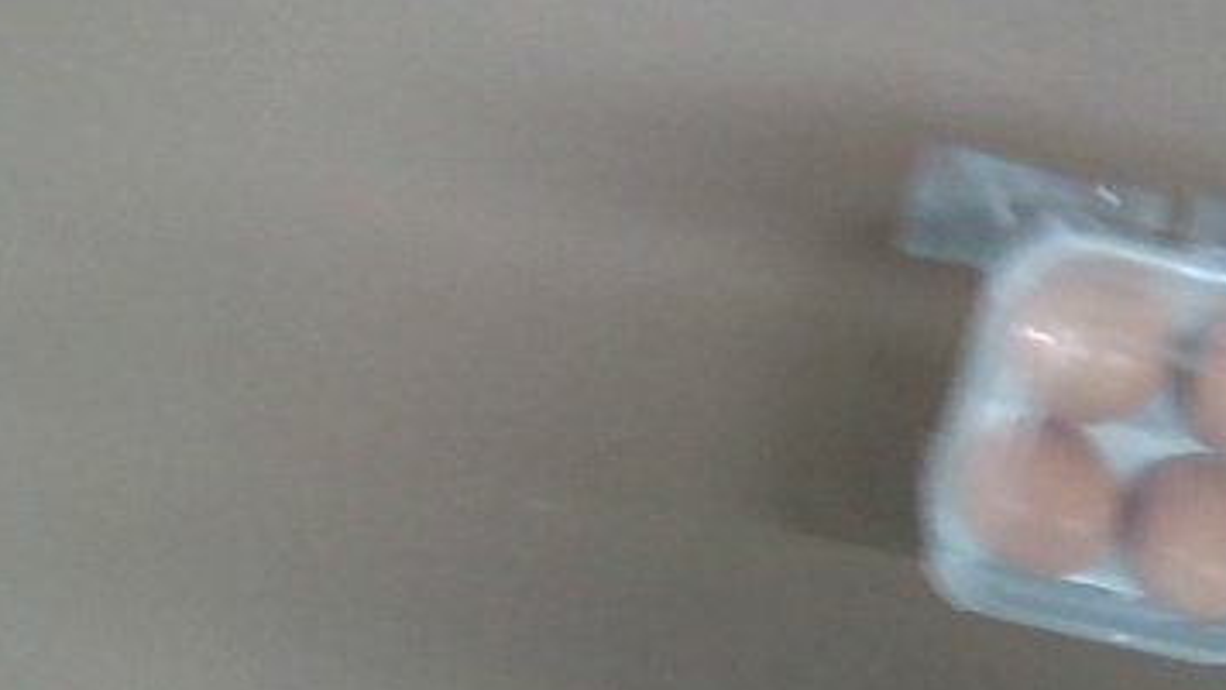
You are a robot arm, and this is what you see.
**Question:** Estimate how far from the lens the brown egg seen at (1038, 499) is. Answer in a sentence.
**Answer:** The distance between the lens and the brown egg seen at (1038, 499) is 13.9 inches.

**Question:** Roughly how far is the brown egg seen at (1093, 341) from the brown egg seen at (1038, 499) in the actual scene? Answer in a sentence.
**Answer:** The straight-line distance between the brown egg seen at (1093, 341) and the brown egg seen at (1038, 499) is 1.8 inches.

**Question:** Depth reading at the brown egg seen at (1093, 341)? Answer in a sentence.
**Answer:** The brown egg seen at (1093, 341) sits 13.2 inches from the camera.

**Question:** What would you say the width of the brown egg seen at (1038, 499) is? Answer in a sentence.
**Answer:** The true width of the brown egg seen at (1038, 499) is 1.7 inches.

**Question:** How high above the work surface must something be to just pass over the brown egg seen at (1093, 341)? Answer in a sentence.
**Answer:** Measured up from the work surface, the highest point of the brown egg seen at (1093, 341) is at 1.8 inches.

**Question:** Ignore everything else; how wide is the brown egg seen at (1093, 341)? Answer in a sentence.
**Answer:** The physical width of the brown egg seen at (1093, 341) comes out to 1.5 inches.

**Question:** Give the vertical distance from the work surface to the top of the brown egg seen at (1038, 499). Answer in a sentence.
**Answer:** The top of the brown egg seen at (1038, 499) is 2.0 inches above the work surface.

